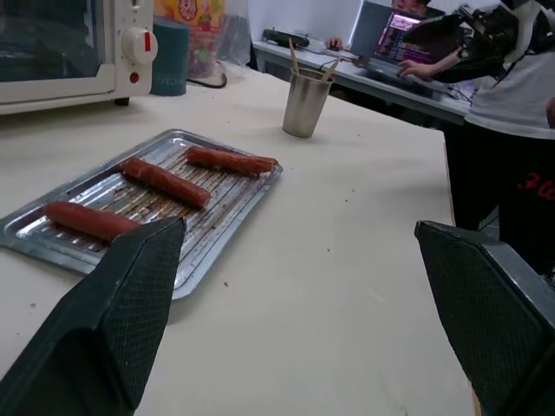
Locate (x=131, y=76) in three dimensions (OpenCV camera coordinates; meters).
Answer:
(-0.169, -0.162, 0.403)

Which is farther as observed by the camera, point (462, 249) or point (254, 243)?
point (254, 243)

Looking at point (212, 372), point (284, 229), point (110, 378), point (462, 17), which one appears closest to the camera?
point (110, 378)

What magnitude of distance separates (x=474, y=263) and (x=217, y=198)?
9.87 inches

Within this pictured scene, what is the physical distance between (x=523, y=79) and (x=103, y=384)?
1.135m

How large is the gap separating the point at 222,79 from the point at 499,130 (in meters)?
0.759

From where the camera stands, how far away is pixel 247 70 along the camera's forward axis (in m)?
0.762

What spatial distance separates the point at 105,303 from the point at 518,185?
109.3cm

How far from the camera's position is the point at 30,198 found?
239 millimetres

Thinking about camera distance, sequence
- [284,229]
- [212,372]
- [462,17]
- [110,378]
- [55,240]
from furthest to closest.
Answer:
[462,17] → [284,229] → [55,240] → [212,372] → [110,378]

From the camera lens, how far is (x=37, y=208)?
0.753 ft

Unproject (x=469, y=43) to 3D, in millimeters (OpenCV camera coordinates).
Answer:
(242, -209, 414)

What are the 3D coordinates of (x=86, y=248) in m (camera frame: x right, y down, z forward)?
(-0.118, 0.023, 0.214)

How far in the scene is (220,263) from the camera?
23.6 centimetres

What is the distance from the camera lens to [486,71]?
41.0cm

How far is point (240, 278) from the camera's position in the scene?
0.230 m

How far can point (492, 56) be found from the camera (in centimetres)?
40.0

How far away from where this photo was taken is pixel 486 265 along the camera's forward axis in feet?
0.229

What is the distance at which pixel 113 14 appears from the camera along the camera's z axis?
349 mm

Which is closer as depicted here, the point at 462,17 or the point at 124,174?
the point at 124,174

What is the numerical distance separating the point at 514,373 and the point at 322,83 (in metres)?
0.447

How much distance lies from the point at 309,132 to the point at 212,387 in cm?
39.9
